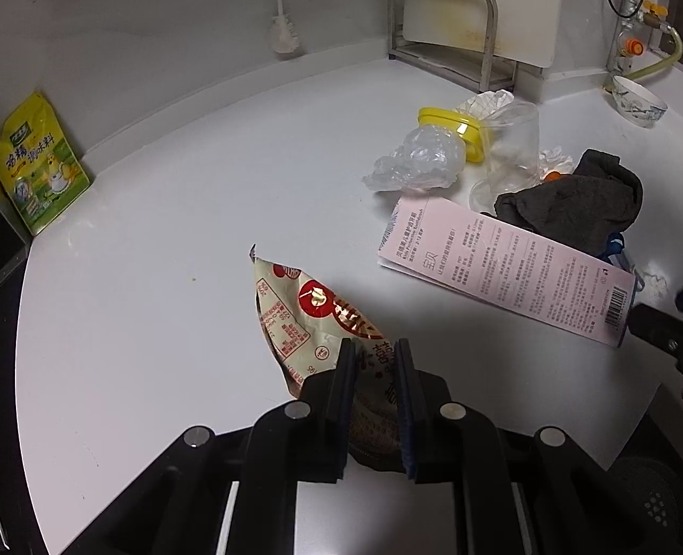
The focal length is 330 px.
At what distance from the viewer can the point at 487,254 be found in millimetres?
190

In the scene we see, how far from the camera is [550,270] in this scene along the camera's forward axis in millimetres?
179

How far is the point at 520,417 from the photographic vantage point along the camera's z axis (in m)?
0.154

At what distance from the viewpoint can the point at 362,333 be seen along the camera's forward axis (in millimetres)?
129

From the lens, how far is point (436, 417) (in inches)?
3.01

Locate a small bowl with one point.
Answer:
(639, 103)

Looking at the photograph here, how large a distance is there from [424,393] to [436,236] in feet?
0.405

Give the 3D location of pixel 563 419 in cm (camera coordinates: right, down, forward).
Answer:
(12.8, 8.6, 14.7)

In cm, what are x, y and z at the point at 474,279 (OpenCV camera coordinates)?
(8.1, 0.1, 18.8)

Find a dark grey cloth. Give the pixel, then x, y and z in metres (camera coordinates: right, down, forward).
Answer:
(578, 202), at (0.165, -0.052, 0.182)

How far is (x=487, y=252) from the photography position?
0.625 ft

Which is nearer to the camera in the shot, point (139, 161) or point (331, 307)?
point (331, 307)

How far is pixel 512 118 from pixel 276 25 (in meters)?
0.369

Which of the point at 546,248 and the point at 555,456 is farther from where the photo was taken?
the point at 546,248

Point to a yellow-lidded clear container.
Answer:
[460,127]

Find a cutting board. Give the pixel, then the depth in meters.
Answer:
(444, 36), 0.364 meters

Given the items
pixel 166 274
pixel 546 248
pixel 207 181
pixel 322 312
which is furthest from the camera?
pixel 207 181

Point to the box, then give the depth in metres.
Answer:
(503, 271), 0.187 metres

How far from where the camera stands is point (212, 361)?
0.195 m

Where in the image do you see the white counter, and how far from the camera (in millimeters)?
(172,207), 291 millimeters

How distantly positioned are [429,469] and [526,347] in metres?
0.146

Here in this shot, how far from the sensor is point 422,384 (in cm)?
9.2

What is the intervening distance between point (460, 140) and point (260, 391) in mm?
218
